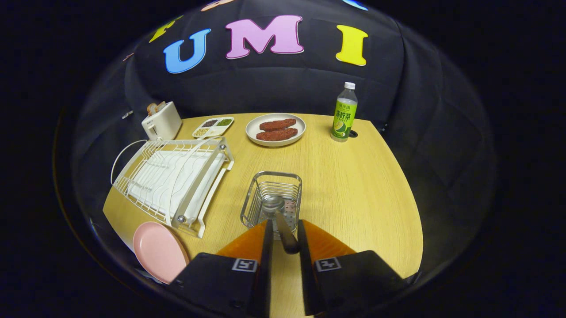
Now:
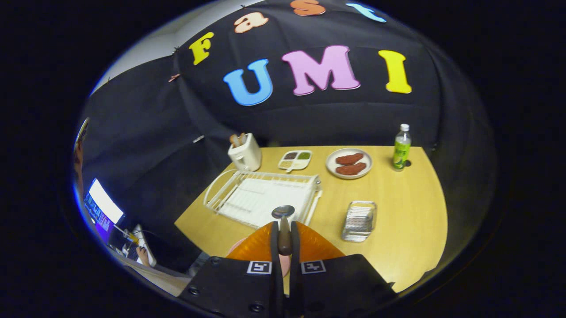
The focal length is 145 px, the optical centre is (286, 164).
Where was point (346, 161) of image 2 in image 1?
[272, 127]
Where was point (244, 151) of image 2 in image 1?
[156, 119]
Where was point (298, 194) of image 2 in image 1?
[202, 166]
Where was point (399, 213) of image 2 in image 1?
[344, 195]
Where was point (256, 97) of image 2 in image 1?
[186, 64]
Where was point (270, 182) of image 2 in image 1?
[178, 154]
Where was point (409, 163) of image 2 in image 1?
[355, 134]
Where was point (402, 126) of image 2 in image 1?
[347, 83]
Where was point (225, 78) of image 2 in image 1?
[165, 50]
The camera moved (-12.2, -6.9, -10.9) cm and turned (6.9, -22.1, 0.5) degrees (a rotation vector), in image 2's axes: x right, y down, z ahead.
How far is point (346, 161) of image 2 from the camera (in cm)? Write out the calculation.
Same point in image 1: (272, 127)
Lens distortion: too large to triangulate
Depth by eye ≈ 58.0 cm
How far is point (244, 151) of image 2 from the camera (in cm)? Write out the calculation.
Same point in image 1: (156, 119)
Lens distortion: too large to triangulate
Depth by eye ≈ 65.2 cm
